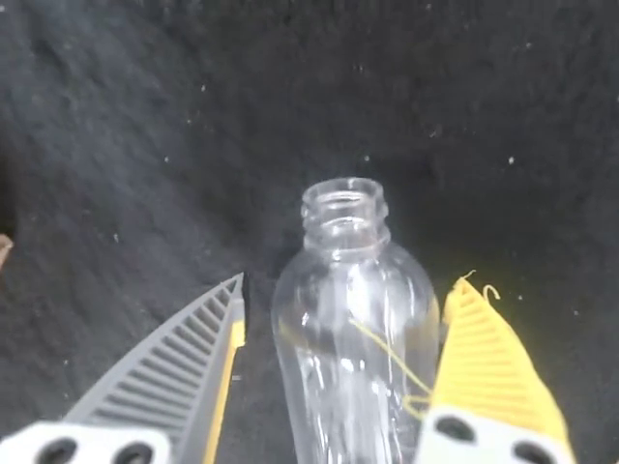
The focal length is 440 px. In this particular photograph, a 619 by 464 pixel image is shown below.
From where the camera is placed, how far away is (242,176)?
12.8cm

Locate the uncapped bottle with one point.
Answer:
(354,320)

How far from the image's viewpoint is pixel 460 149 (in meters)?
0.123

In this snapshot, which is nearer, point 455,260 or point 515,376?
point 515,376

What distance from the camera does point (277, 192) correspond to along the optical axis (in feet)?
0.422

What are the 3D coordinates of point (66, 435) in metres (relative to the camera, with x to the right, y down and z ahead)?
(-0.038, 0.034, 0.072)

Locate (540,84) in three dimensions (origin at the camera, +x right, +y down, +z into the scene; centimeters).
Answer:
(6.3, -3.7, 11.6)

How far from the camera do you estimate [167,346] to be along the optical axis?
99 millimetres

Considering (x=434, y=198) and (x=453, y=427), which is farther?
(x=434, y=198)

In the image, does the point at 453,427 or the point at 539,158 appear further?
the point at 539,158

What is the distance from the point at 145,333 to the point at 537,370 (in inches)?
5.23

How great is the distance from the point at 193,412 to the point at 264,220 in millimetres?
61

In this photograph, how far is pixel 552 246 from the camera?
0.133 m

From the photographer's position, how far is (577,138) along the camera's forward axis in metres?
0.121

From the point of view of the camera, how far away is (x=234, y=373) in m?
0.154

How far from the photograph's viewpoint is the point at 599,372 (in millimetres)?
150

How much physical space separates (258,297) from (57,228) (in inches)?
2.57

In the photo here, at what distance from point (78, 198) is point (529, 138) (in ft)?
0.429
